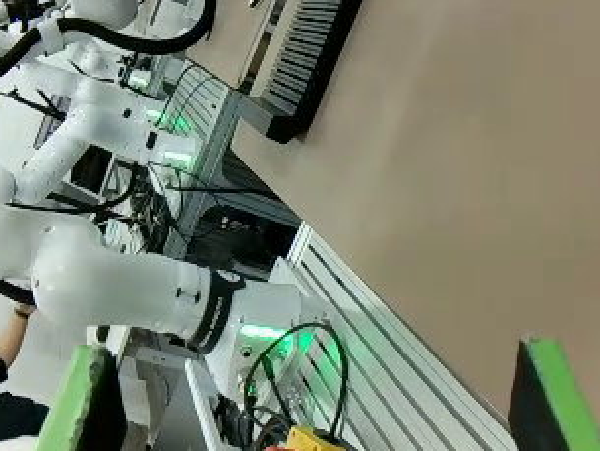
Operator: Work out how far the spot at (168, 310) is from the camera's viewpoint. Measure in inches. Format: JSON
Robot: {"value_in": 40.5}
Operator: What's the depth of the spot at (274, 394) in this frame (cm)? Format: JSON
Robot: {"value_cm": 103.9}
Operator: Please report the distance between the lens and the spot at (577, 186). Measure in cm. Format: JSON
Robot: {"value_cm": 41.7}
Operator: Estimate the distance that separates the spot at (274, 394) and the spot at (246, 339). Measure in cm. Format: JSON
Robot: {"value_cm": 9.7}
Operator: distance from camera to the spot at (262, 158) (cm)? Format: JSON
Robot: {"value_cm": 101.9}
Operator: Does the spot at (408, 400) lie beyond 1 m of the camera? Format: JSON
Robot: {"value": false}
